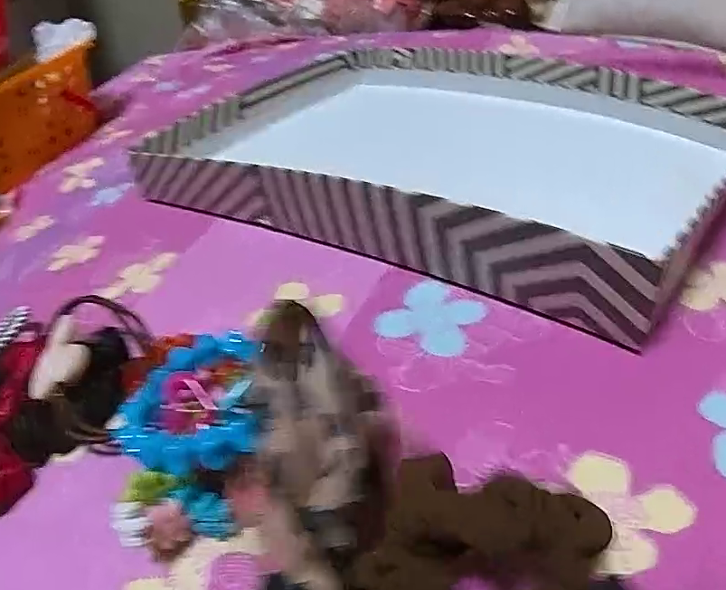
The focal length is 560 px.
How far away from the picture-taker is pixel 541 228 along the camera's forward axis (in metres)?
0.17

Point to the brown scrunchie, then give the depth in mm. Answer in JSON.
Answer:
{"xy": [485, 563], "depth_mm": 114}

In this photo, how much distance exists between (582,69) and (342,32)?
0.66 metres

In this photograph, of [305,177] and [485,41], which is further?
[485,41]

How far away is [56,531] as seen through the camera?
152 millimetres

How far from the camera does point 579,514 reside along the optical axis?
0.11m

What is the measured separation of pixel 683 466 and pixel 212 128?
14.36 inches

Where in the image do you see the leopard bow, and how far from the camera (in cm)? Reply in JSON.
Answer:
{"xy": [322, 418], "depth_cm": 10.9}

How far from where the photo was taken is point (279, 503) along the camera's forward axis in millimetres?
103

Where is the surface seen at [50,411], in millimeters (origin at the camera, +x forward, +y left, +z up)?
(184, 119, -35)

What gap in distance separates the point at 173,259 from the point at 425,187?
13.3 centimetres

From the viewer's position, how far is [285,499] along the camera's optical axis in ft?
0.34

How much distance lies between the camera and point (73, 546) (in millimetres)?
146

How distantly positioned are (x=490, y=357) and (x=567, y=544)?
0.250 ft

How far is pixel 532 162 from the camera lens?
11.61 inches

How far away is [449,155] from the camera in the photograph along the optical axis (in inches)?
12.40

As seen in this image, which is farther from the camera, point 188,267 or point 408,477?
point 188,267

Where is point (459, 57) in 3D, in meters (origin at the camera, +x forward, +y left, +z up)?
(0.403, -0.067, 0.188)

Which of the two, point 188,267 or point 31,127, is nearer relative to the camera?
point 188,267
